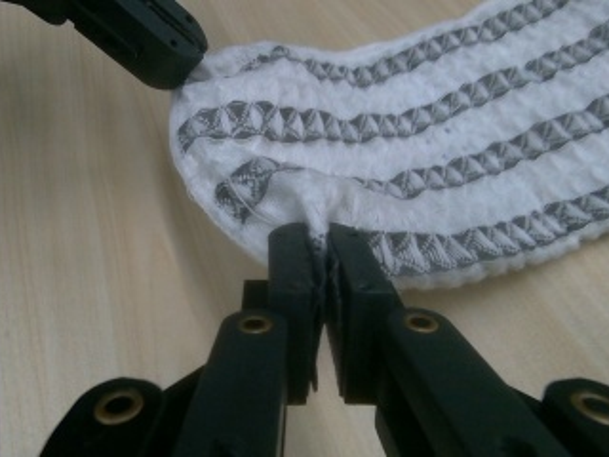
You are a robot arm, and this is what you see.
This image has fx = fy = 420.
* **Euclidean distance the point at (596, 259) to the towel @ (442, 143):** 0.07m
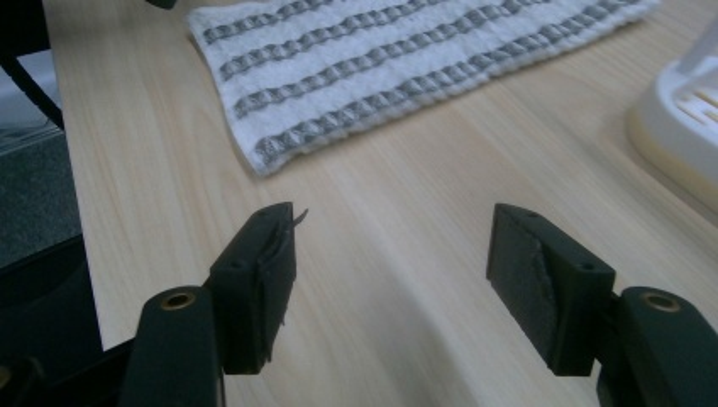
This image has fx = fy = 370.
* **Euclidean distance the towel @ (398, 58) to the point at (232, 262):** 0.19m
